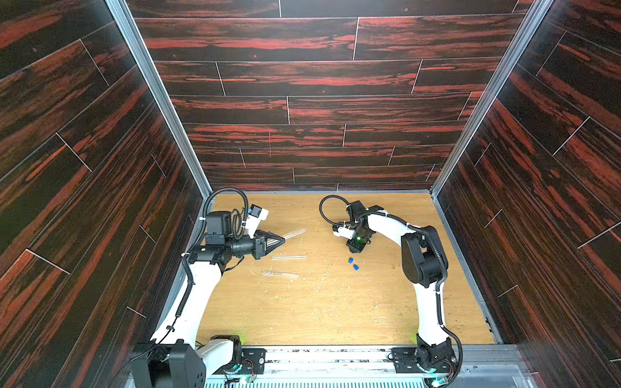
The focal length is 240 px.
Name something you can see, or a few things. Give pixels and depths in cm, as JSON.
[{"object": "aluminium front rail", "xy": [299, 366], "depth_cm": 75.1}]
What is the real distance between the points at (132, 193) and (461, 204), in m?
1.253
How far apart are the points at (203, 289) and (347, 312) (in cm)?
52.0
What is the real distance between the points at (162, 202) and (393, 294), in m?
0.932
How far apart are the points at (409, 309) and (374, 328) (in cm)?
15.3
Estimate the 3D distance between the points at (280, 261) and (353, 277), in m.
0.299
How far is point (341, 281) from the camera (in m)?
0.921
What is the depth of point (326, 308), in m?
0.857
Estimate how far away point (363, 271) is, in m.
0.945
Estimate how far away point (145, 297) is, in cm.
80.0
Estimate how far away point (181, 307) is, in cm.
44.4
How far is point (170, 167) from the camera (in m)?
0.946
